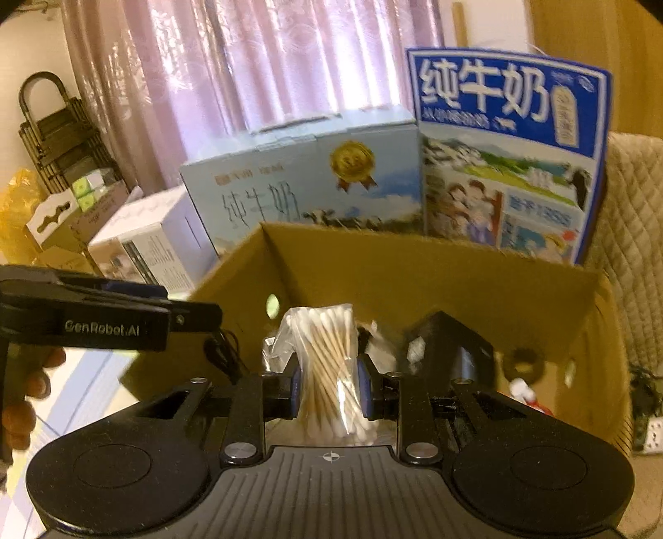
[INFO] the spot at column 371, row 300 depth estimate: 32.0 cm
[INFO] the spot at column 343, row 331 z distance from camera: 14.4 cm
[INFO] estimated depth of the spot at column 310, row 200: 34.3 cm
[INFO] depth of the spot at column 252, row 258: 31.2 cm
